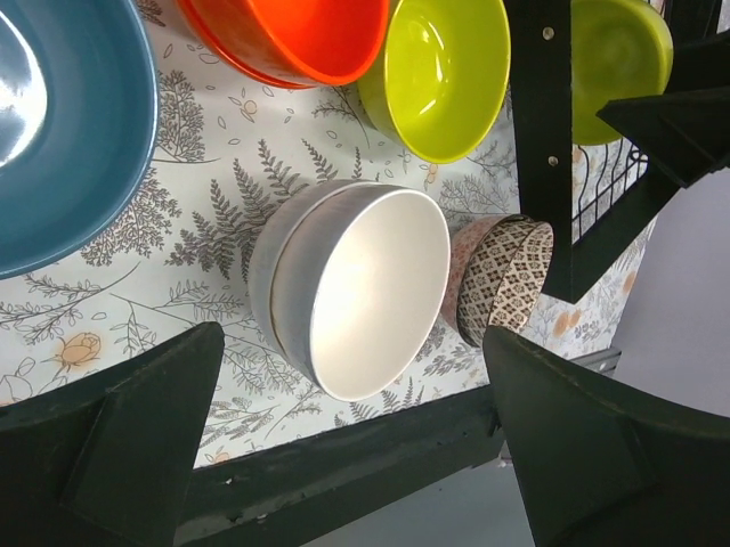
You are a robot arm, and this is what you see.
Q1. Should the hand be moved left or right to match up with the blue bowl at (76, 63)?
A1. Left!

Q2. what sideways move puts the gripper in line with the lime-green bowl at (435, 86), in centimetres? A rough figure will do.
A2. Just about 6 cm to the right.

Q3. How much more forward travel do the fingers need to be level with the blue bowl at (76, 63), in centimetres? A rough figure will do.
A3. Looks like 8 cm.

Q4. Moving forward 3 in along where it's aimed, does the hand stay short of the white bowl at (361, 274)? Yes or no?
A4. Yes

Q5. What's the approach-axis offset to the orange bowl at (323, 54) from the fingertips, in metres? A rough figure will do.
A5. The orange bowl at (323, 54): 0.13 m.

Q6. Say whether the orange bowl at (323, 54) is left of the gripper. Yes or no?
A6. Yes

